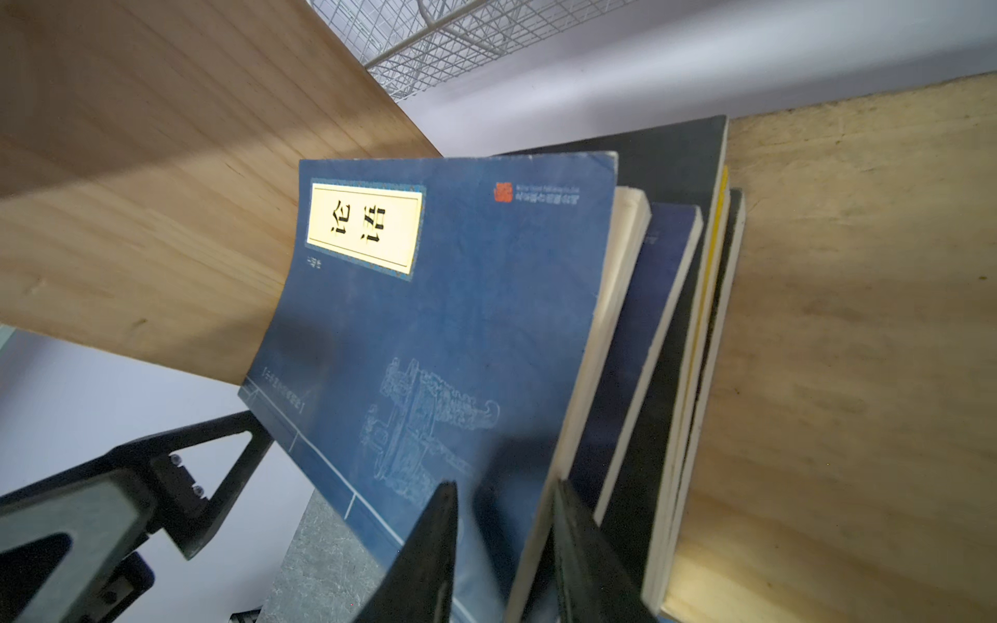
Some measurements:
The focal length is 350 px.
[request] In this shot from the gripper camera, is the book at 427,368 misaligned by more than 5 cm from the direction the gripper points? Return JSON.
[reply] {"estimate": false}
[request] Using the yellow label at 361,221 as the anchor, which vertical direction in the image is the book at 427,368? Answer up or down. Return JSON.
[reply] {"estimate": "down"}
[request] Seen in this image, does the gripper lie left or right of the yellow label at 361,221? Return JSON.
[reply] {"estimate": "right"}
